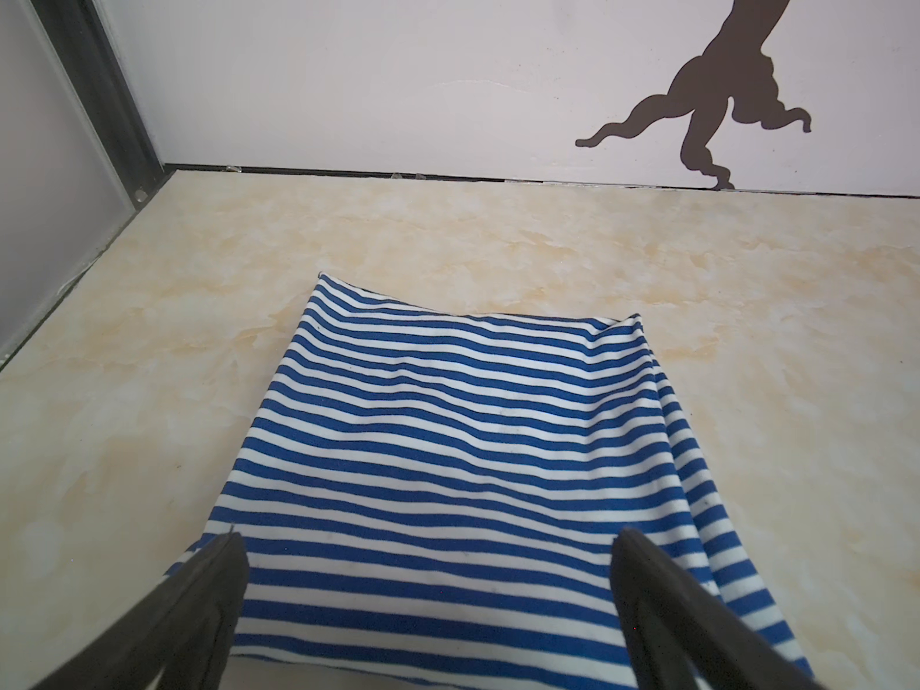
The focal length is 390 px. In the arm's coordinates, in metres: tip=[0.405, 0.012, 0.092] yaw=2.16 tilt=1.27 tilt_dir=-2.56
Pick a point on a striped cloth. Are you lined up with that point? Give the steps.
Striped cloth: pixel (455, 453)
Going straight down, the gripper lands at: (413, 637)
Gap right in the image ≈ 0.021 m
Gap up in the image ≈ 0.070 m
Image right, in the arm's axes = (cos(yaw), sin(yaw)) = (cos(2.16), sin(2.16)) = (-0.556, 0.831)
Image up, in the arm's axes = (-sin(yaw), cos(yaw)) = (-0.831, -0.556)
Move = gap right · image right + gap up · image up = 0.021 · (-0.556, 0.831) + 0.070 · (-0.831, -0.556) = (-0.070, -0.021) m
Goal = tip + move = (0.405, 0.012) + (-0.070, -0.021) = (0.335, -0.009) m
Distance to move = √((-0.070)² + (-0.021)²) = 0.073 m
Lined up (within 0.02 m)? 0.073 ≥ 0.02, so no
